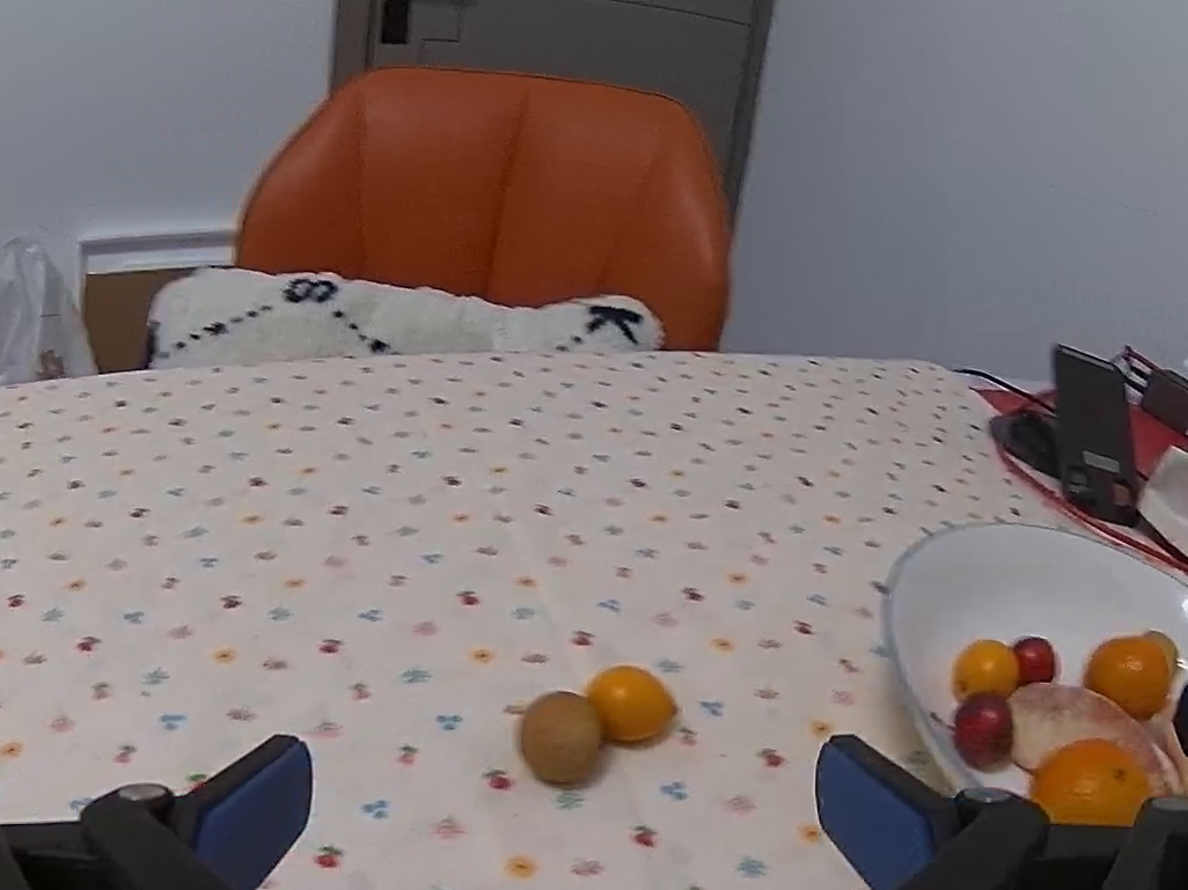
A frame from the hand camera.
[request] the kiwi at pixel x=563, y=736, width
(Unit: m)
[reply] My estimate is 0.025 metres.
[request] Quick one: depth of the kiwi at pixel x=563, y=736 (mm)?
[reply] Looks like 244 millimetres.
